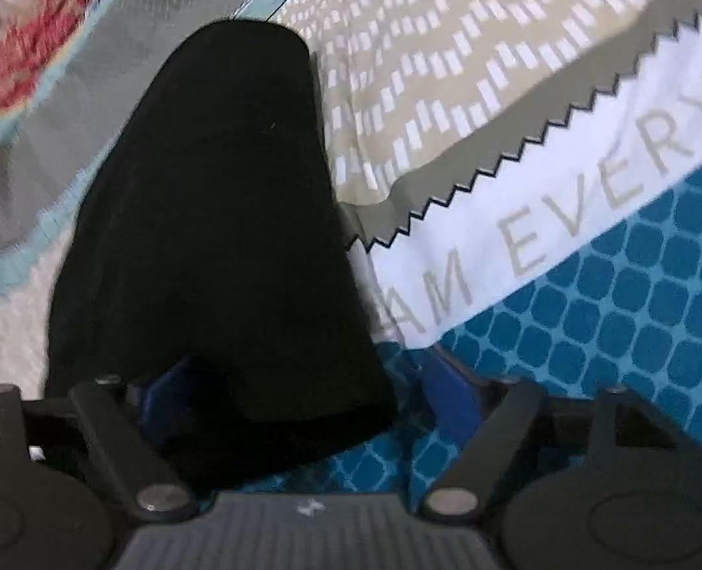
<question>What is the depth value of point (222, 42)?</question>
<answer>about 10 in</answer>
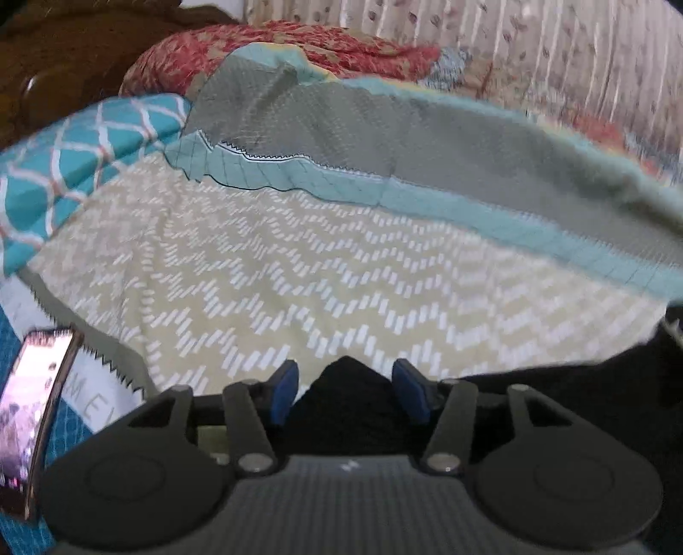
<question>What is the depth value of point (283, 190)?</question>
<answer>about 15 in</answer>
